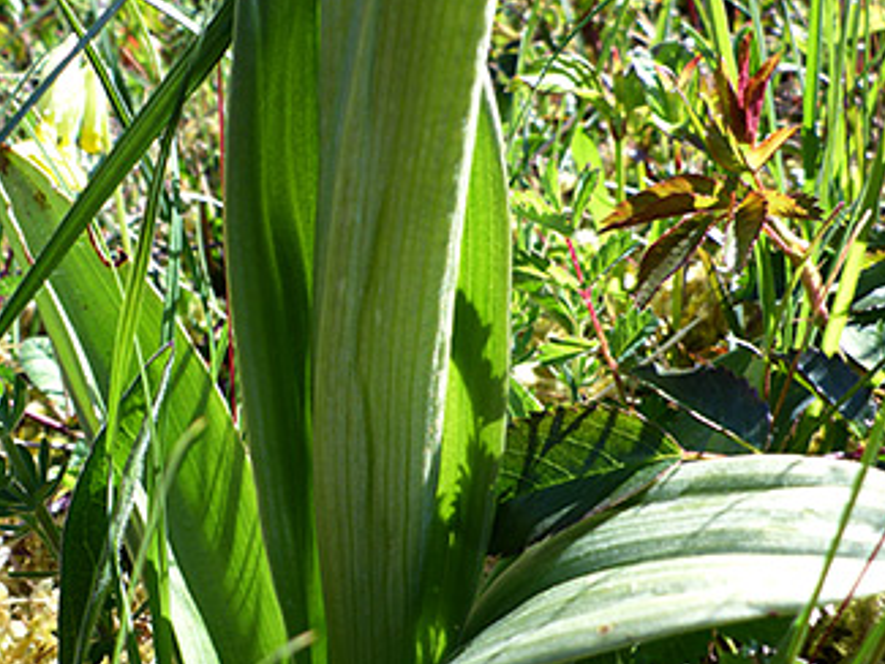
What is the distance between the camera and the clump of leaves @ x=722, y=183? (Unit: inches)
About 11.8 in
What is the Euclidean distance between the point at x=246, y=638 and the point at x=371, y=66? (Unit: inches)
About 3.9 in
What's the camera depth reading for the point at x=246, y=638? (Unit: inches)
About 11.7 in
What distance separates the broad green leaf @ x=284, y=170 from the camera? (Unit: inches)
About 11.1 in
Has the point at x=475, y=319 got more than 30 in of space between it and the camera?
No
